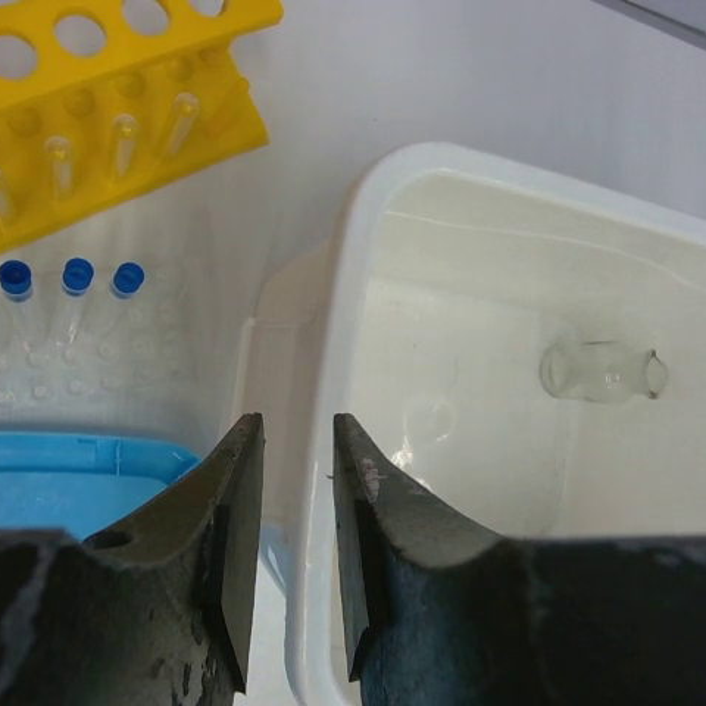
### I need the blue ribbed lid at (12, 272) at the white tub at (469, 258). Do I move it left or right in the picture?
Right

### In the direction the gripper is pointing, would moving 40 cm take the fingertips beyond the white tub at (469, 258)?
Yes

